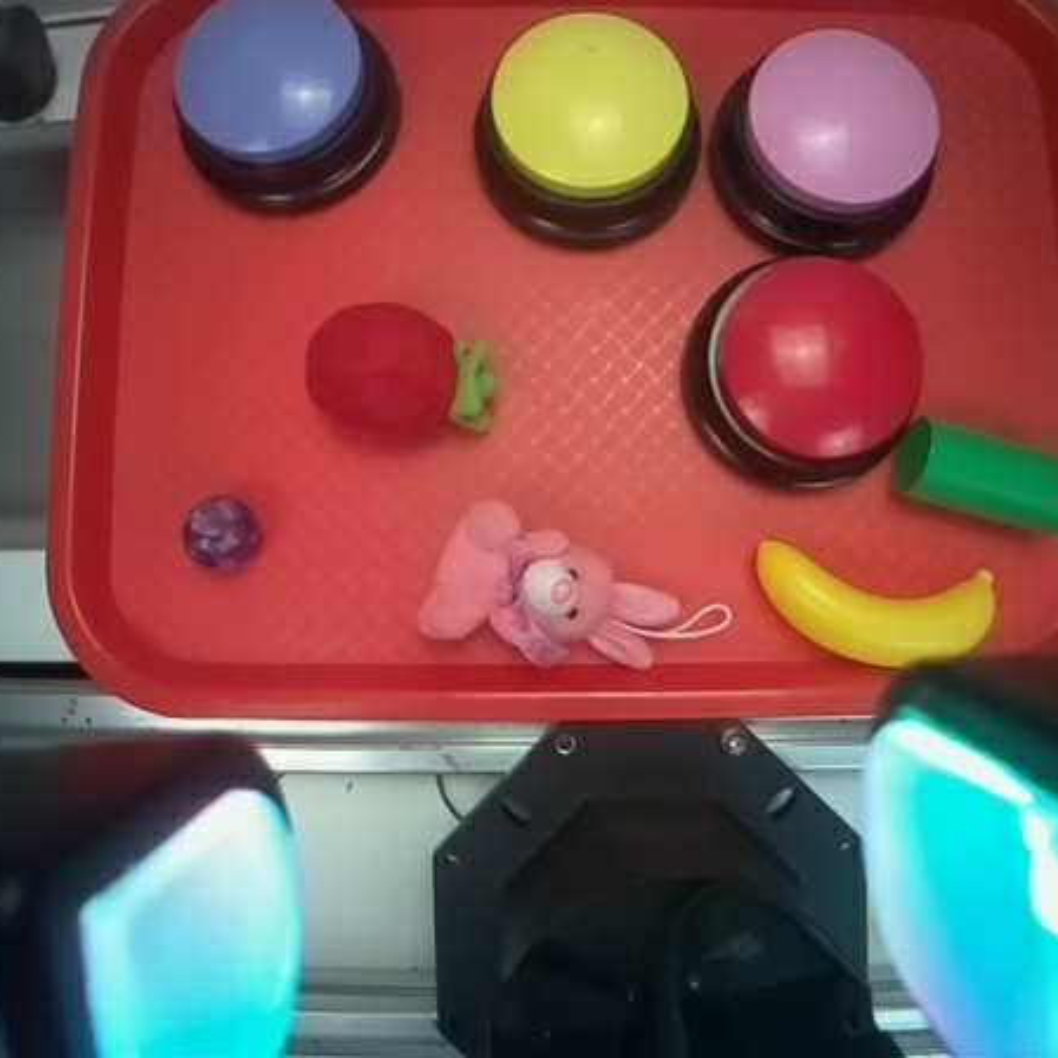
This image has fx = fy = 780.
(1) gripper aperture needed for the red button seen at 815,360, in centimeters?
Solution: Roughly 7.0 centimeters.
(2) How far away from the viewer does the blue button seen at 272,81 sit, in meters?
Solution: The camera is 0.266 meters from the blue button seen at 272,81.
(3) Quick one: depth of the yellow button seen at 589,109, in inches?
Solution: Somewhere near 10.5 inches.
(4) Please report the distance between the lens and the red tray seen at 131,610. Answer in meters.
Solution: It's about 0.277 meters away.
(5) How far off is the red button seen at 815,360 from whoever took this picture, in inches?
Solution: I'd say 10.0 inches.
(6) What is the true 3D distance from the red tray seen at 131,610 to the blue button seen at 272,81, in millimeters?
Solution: I get 196 millimeters.
